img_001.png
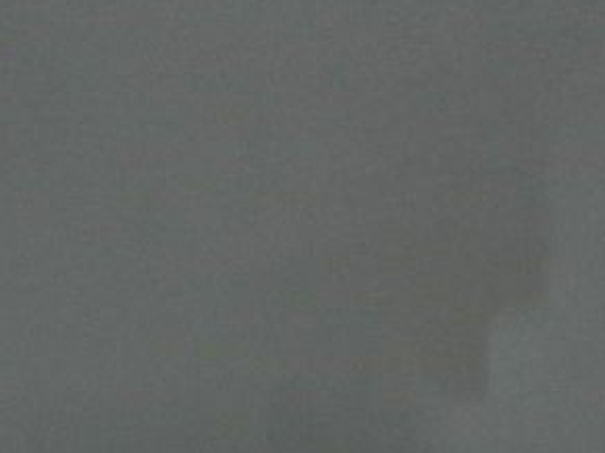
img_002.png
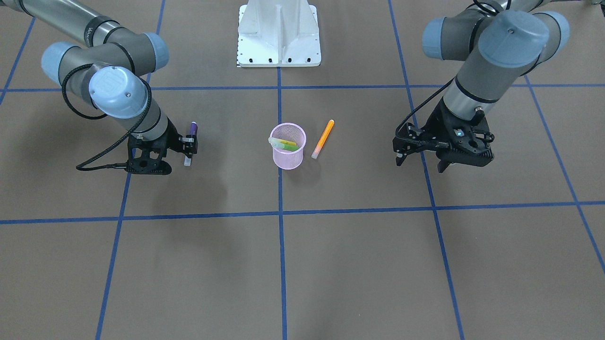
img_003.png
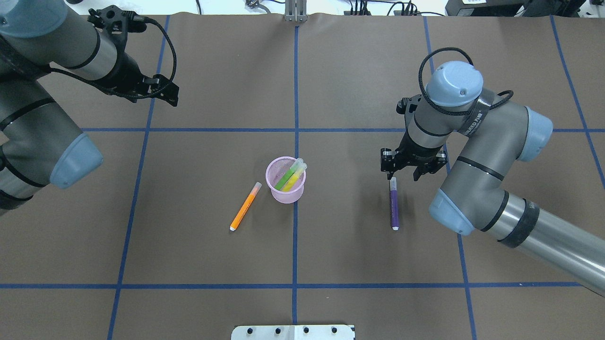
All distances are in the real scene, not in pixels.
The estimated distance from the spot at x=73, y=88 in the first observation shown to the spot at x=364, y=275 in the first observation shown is 0.074 m.
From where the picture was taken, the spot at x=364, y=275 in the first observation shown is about 0.209 m away.
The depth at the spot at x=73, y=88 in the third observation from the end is 0.203 m.
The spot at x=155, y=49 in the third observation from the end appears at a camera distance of 0.200 m.
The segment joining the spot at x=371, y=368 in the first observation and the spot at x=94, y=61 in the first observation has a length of 0.089 m.
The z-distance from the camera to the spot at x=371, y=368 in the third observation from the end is 0.214 m.
